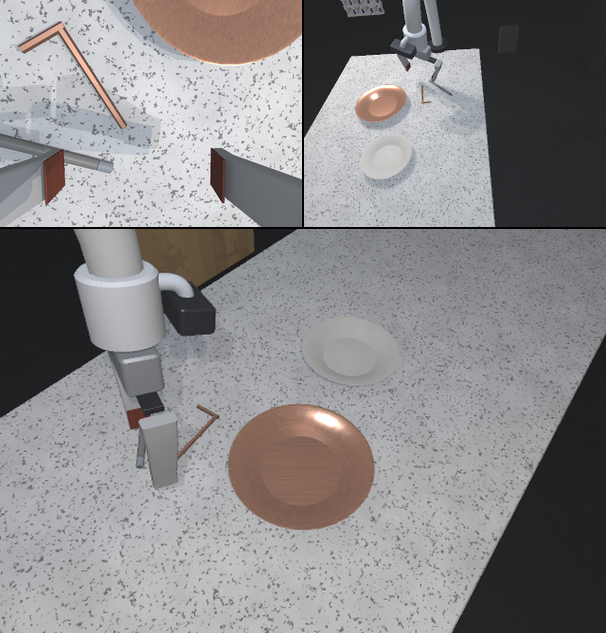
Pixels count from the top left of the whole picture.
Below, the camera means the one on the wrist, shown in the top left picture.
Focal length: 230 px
> The pen: nearer than 18 cm to the end effector's fingertips?
[a] No
[b] Yes
b
> Is it a move to the right to line the TCP up with the hex key?
[a] No
[b] Yes
a
> how far forward must the claw go to be level with the hex key
2.0 cm.
> Give the vertical distance between the gripper's pointing direction and the hex key in the hand-mounted camera view.
[a] 7.0 cm down
[b] 7.0 cm up
b
